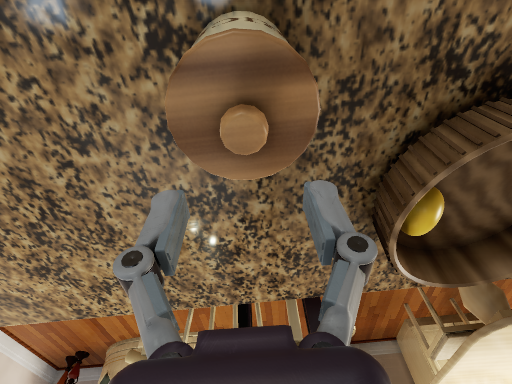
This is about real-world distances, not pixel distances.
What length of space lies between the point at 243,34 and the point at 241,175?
0.099m

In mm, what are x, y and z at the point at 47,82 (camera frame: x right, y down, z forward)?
(-220, -115, 292)

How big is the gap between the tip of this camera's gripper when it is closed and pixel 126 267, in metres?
0.052

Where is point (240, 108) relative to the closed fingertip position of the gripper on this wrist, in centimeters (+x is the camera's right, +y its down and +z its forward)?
(-0.5, -5.7, 4.8)

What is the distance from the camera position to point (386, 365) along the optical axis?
8.765 ft

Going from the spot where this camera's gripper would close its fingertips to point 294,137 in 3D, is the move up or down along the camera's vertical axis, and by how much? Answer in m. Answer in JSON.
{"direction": "up", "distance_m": 0.047}

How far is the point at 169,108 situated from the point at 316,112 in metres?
0.100

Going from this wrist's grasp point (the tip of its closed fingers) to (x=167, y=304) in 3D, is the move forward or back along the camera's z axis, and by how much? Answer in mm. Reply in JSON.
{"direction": "back", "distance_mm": 40}

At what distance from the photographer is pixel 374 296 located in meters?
2.329

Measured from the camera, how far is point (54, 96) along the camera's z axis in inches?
11.86

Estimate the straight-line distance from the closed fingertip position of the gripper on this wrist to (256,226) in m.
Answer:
0.323

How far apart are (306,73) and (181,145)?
0.100 metres

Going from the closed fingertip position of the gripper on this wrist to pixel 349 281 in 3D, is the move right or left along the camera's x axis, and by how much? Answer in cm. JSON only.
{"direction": "right", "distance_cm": 3.2}

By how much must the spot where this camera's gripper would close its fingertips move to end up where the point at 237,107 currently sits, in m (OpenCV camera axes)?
(-0.007, -0.059, 0.050)

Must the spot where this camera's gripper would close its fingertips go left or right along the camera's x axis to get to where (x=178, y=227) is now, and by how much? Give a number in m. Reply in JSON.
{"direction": "left", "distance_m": 0.026}

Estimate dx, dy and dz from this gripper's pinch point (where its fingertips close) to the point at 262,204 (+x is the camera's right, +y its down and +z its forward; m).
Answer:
(0.014, 0.012, 0.292)

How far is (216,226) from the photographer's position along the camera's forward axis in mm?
435

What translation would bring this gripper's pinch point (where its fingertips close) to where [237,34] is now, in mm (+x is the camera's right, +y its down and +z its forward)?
(-6, -98, 41)

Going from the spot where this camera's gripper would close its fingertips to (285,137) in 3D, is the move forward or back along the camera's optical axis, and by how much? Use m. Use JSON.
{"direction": "forward", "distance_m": 0.083}

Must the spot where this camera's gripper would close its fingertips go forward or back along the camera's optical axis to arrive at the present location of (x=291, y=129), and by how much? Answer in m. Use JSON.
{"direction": "forward", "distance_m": 0.079}
